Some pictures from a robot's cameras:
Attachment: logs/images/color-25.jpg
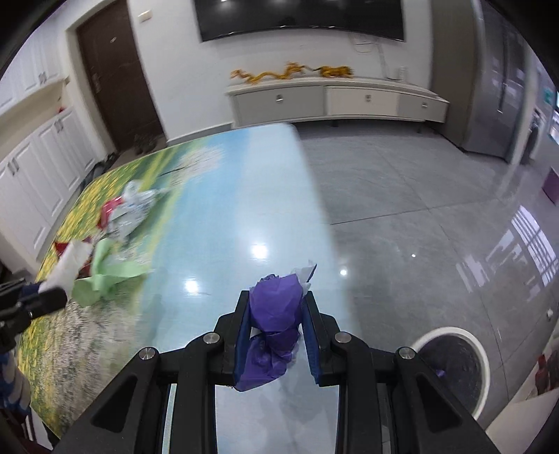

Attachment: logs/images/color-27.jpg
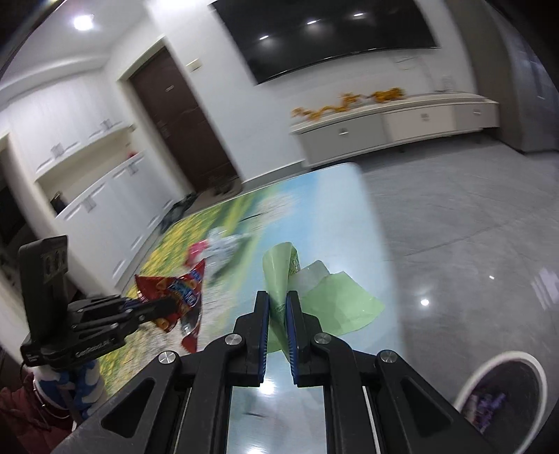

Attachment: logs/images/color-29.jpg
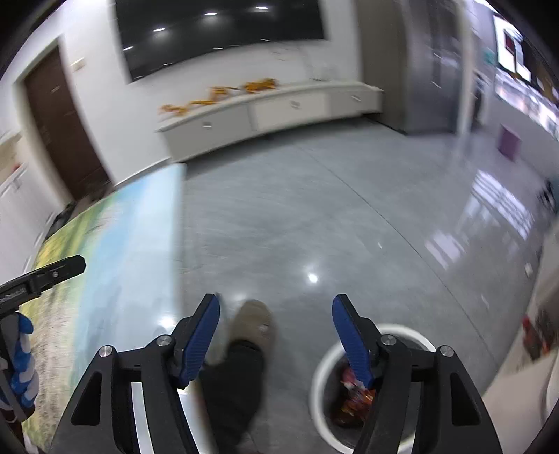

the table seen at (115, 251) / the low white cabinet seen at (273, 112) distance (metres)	1.400
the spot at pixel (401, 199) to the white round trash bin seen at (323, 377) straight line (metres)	0.957
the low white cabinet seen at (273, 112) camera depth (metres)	1.306
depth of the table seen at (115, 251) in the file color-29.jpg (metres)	0.290
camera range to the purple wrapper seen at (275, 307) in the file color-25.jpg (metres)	0.094
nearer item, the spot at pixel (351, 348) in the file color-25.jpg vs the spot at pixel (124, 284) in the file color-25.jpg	spot at pixel (351, 348) in the file color-25.jpg
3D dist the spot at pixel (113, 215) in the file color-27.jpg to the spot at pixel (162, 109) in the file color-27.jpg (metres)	1.277
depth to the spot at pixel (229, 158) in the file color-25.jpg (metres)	0.331
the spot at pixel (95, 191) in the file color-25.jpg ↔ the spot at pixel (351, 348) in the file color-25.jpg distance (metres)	0.584
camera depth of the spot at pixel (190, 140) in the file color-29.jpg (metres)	1.229
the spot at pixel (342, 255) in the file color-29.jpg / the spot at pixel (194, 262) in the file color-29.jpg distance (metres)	0.601
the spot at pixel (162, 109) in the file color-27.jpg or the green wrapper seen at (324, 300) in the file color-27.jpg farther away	spot at pixel (162, 109) in the file color-27.jpg
